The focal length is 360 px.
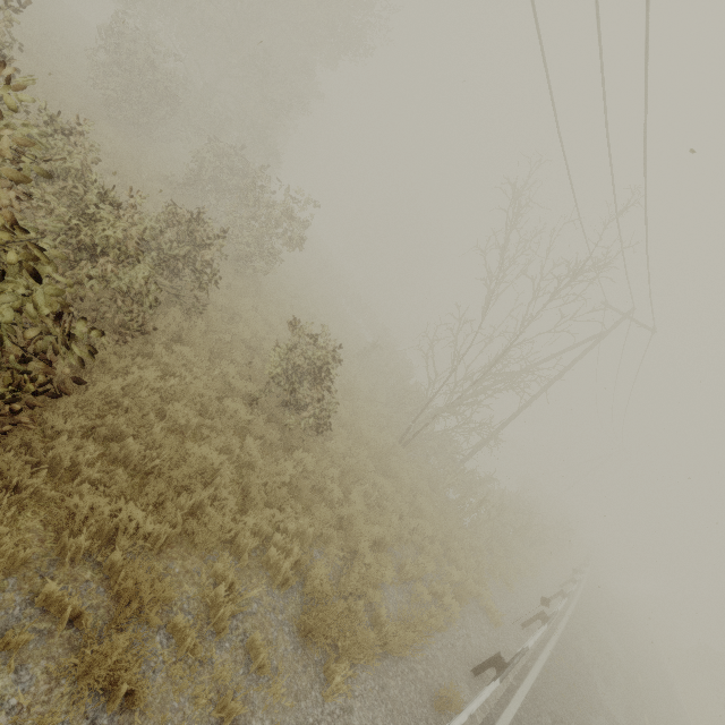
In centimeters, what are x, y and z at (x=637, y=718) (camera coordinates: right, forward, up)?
(971, 1281, -1259)

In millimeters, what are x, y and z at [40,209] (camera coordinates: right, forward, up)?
(-4609, 5184, 2195)

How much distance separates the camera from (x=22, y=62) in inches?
492

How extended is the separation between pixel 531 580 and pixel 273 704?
1570 cm

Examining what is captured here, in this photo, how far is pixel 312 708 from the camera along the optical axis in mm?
4551

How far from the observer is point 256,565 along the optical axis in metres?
5.50

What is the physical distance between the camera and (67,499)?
12.5 feet

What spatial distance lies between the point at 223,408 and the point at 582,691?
44.4 ft

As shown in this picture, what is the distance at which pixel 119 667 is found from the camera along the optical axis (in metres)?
3.16

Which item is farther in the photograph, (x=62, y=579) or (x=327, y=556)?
(x=327, y=556)

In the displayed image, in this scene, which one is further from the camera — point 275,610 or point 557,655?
point 557,655

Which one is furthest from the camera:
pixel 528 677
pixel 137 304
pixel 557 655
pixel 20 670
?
pixel 557 655

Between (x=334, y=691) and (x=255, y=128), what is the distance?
25.9 m

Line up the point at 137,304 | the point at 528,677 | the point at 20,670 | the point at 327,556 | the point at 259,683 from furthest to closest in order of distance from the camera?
the point at 528,677
the point at 327,556
the point at 137,304
the point at 259,683
the point at 20,670

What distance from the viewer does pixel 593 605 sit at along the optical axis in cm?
2139

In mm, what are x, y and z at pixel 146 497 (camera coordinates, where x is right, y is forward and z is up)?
(-2630, 4418, -1650)

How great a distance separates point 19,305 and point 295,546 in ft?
15.9

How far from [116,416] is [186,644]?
3.08 meters

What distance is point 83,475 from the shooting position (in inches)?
177

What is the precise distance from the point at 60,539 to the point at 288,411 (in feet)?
18.4

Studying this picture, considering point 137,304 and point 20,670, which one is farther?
point 137,304
